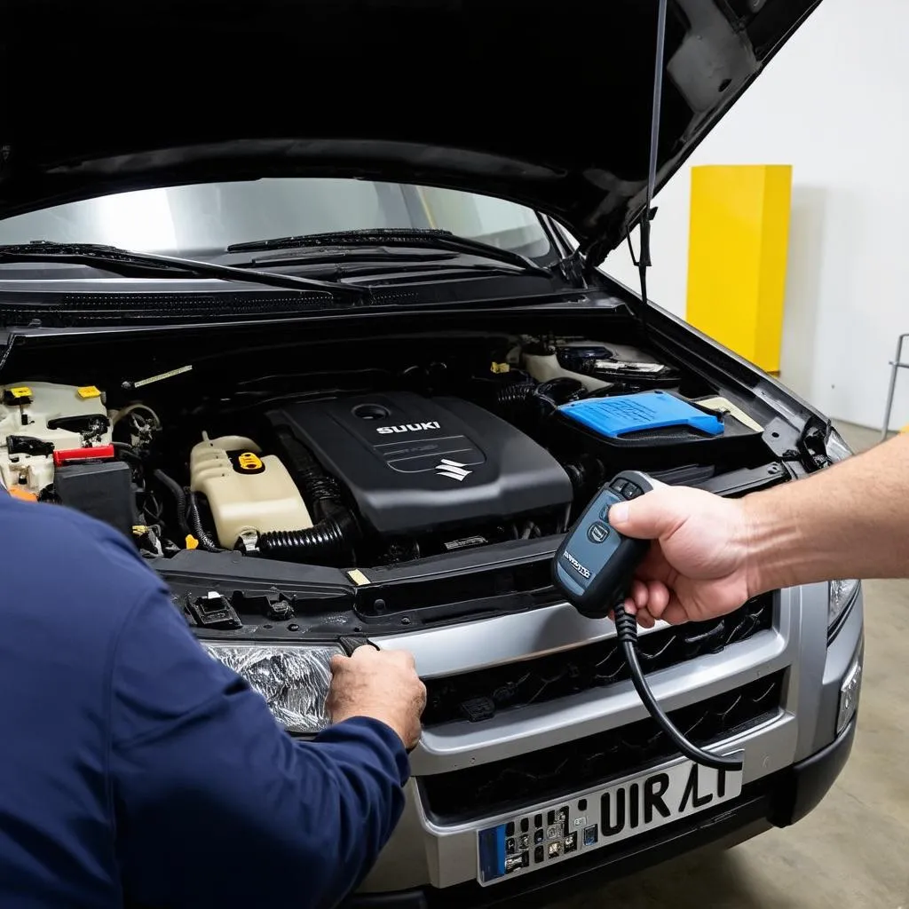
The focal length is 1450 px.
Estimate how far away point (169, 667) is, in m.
1.71
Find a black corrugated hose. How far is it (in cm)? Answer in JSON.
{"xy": [322, 508], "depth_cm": 265.2}
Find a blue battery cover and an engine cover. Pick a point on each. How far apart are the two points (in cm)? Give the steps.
Blue battery cover: at (641, 414), depth ≈ 287.7 cm
Engine cover: at (426, 460), depth ≈ 270.8 cm
Gap across the image ≈ 43.3 cm
Depth gap = 287.7 - 270.8 = 16.9 cm
Distance = √(gap across the image² + depth gap²) = √(43.3² + 16.9²) = 46.5 cm
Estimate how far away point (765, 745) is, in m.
2.59
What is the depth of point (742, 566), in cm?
241.2
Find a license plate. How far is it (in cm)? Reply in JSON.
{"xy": [601, 818], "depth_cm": 244.1}
